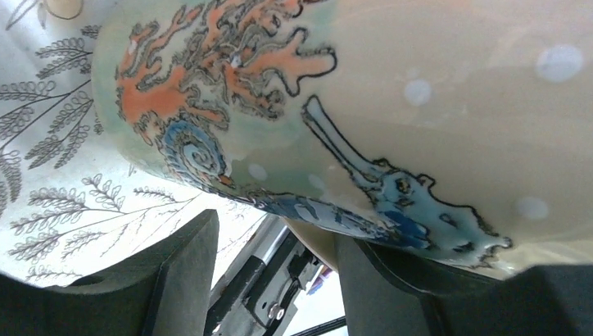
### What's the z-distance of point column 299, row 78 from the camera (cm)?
7.2

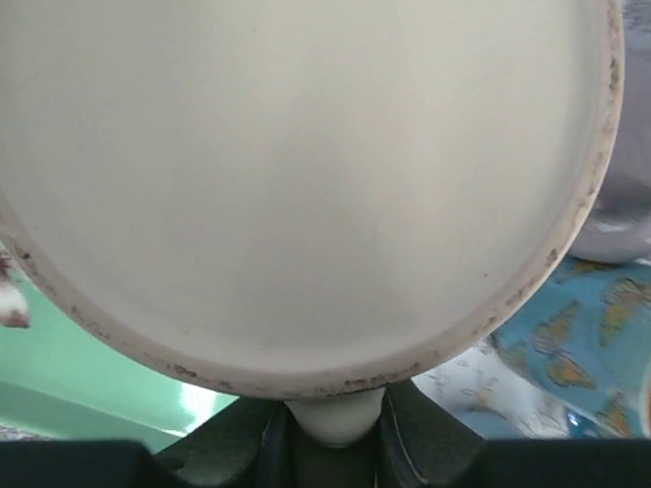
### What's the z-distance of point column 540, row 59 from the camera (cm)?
8.2

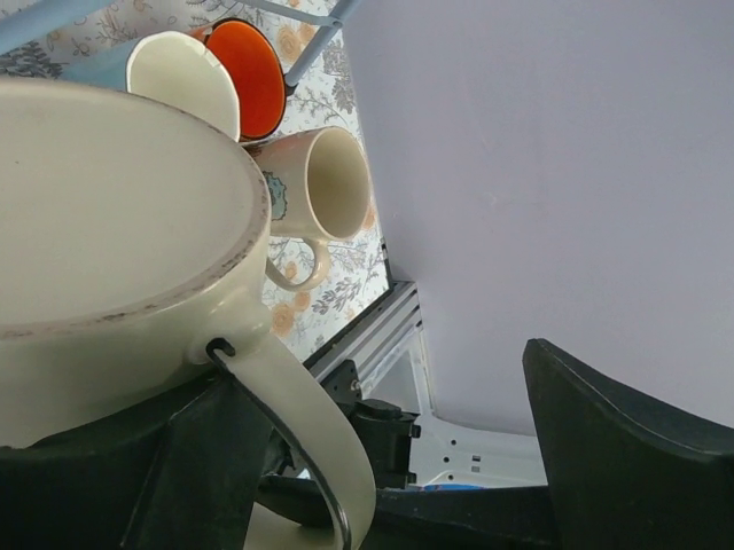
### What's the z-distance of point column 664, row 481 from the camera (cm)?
6.5

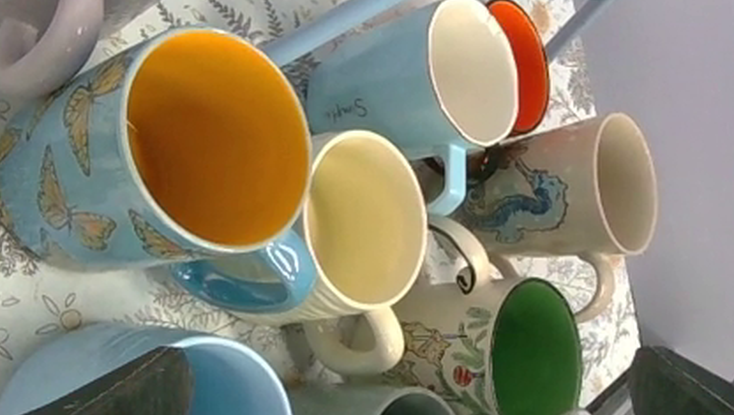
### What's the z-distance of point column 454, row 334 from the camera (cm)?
42.0

